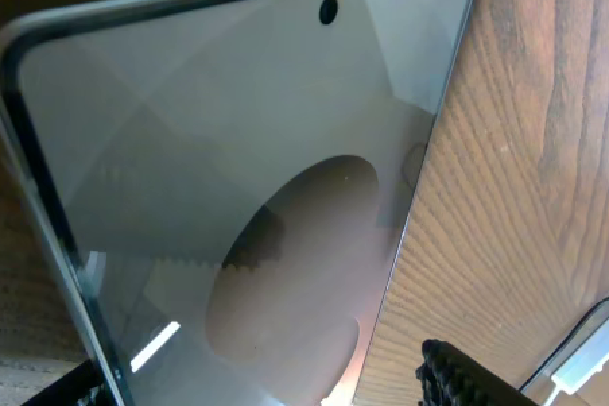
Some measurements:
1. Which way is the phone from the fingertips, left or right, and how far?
8 millimetres left
